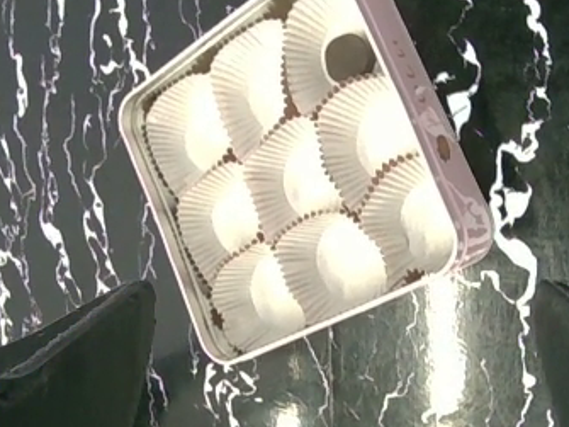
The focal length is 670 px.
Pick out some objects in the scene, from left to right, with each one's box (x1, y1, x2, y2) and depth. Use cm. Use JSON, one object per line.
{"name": "white paper baking cup", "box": [146, 75, 231, 194], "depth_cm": 43.4}
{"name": "white paper baking cup", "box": [177, 163, 260, 281], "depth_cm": 42.6}
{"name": "white paper baking cup", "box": [211, 19, 285, 158], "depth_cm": 41.0}
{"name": "white paper baking cup", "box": [212, 243, 306, 350], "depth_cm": 42.5}
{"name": "white paper baking cup", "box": [246, 117, 341, 240], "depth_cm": 40.3}
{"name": "white paper baking cup", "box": [275, 213, 387, 323], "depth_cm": 40.8}
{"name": "white paper baking cup", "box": [318, 75, 420, 206], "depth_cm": 37.7}
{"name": "white paper baking cup", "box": [360, 158, 457, 288], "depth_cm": 37.9}

